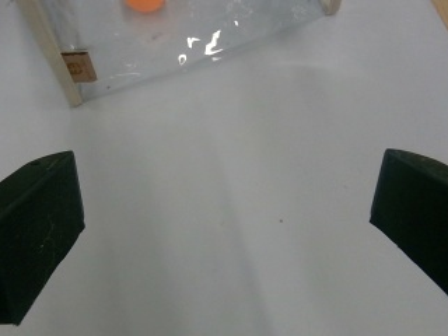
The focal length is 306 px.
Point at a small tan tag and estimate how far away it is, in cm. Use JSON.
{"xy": [77, 68], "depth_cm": 21.7}
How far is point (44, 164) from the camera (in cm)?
8.0
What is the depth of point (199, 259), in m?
0.232
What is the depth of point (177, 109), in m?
0.257
